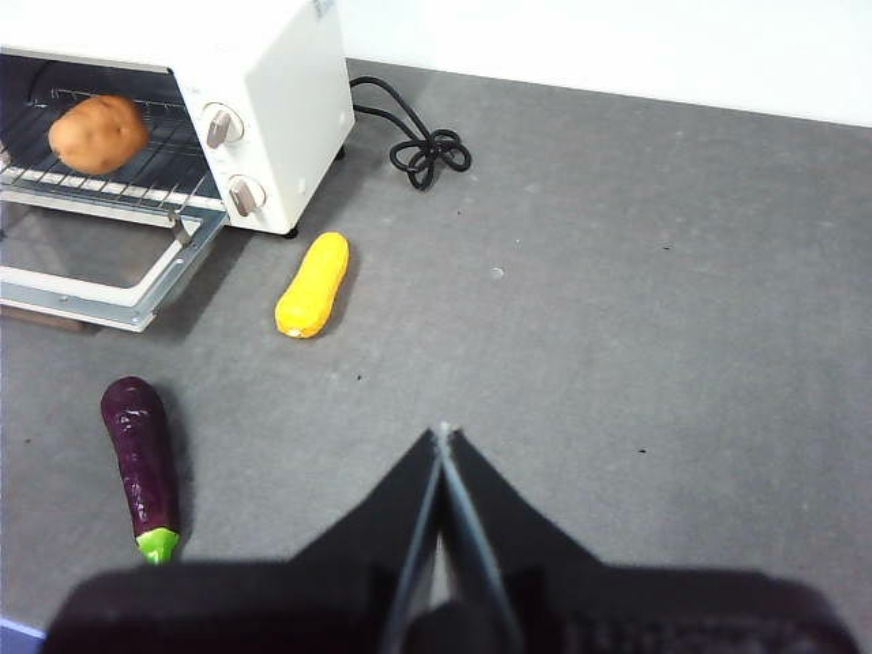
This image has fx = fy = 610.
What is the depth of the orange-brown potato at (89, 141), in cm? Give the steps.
Real size ≈ 8.4 cm
Edges: (65, 163), (134, 104)
Size in the image = √((134 - 65)² + (163 - 104)²) = 91 px
Distance from the camera = focal length · real size / size in the image = 610 · 8.4 / 91 = 56.3 cm
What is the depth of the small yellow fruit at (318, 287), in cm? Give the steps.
Real size ≈ 4.1 cm
Edges: (296, 275), (334, 297)
Size in the image = √((334 - 296)² + (297 - 275)²) = 44 px
Distance from the camera = focal length · real size / size in the image = 610 · 4.1 / 44 = 56.8 cm
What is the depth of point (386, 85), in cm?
69.5
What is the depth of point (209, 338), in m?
0.575
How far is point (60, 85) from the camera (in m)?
0.697
